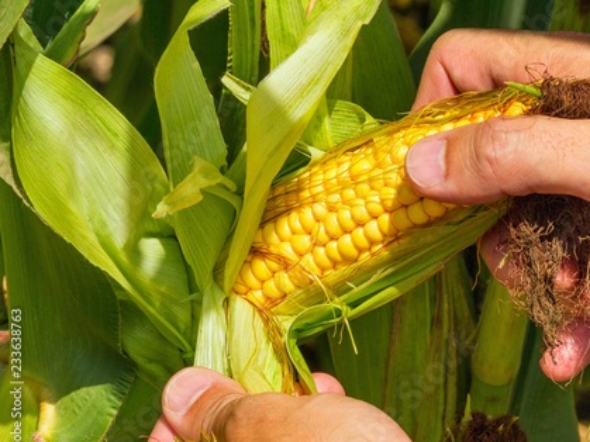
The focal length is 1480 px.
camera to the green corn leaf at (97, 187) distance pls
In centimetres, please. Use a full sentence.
The range from the camera to the green corn leaf at (97, 187) is 52.7 centimetres.
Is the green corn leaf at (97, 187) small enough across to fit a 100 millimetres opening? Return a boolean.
True
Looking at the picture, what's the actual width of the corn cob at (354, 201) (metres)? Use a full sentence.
To fit around the corn cob at (354, 201), the fingers should spread 0.039 metres.
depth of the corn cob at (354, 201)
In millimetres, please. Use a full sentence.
The camera is separated from the corn cob at (354, 201) by 527 millimetres.
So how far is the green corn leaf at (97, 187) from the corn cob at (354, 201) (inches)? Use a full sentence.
The corn cob at (354, 201) lies at a distance from the green corn leaf at (97, 187) of about 3.6 inches.
